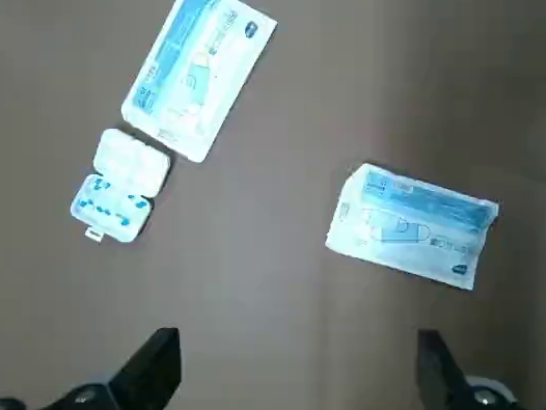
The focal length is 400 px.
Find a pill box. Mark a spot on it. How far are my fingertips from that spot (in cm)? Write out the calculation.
Where the fingertips would meet: at (301, 335), depth ≈ 15.6 cm
Pill box: at (111, 203), depth ≈ 63.0 cm
Forward = object depth - fingertip depth = 63.0 - 15.6 = 47.4 cm
Right of the fingertips ≈ -32.3 cm
Down from the fingertips ≈ -5.2 cm
Total distance = √(forward² + right² + down²) = √(47.4² + (-32.3)² + (-5.2)²) = 57.6 cm
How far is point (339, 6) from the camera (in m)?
0.60
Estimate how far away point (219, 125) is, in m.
0.62
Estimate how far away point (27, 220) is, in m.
0.65
